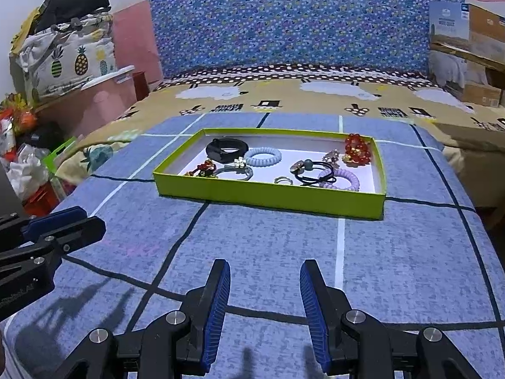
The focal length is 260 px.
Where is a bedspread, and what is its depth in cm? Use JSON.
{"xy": [421, 266], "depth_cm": 20.5}
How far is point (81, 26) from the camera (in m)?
0.73
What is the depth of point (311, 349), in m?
0.16
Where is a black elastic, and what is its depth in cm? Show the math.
Location: (216, 151)
Edges: (205, 151), (247, 151)
Span in the image = 247 - 205 = 42 px
Physical span ~ 6.4 cm
Depth = focal length * physical span / span in the image = 260 * 6.4 / 42 = 39.6 cm
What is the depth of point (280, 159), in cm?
37.1
